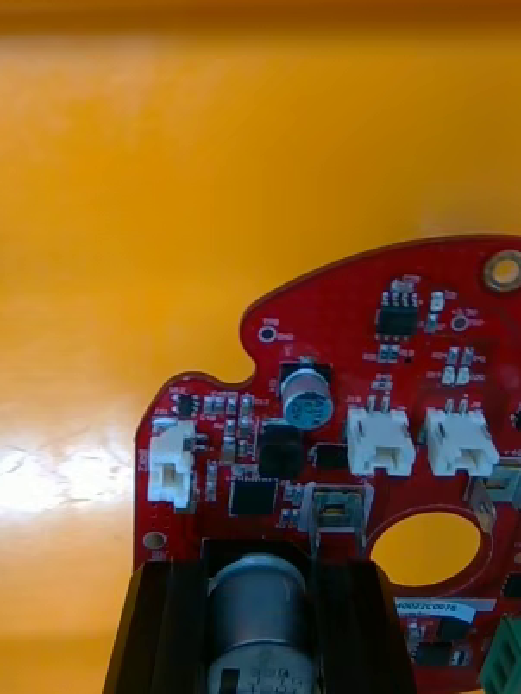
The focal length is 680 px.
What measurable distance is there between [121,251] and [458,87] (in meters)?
0.108

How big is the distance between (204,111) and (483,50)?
80 millimetres

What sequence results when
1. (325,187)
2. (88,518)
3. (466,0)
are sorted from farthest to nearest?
(88,518) > (325,187) > (466,0)

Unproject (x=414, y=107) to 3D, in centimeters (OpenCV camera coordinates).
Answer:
(4.4, -6.8, 18.5)

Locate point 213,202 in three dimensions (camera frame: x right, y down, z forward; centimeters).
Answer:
(-1.4, -4.2, 19.4)

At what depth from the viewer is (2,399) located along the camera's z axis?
0.721ft

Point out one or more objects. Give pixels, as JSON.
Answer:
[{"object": "round red circuit board", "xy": [435, 454]}]

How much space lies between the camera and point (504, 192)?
199mm

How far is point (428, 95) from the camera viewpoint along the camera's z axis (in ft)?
0.603

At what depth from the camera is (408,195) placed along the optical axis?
0.198 meters

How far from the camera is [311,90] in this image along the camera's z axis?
0.593 feet

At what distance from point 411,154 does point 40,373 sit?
0.132m

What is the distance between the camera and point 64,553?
0.252 meters

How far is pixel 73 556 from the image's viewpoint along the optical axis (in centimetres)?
25.2

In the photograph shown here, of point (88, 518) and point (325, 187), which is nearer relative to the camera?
point (325, 187)

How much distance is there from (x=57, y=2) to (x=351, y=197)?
0.096 meters

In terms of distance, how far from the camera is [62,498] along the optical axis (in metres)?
0.240

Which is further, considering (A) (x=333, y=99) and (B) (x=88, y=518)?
(B) (x=88, y=518)
